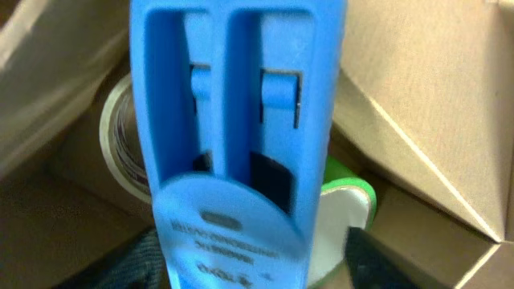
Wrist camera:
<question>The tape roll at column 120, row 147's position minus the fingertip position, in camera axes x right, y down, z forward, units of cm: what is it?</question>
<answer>(-8.0, -3.3, 6.0)</answer>
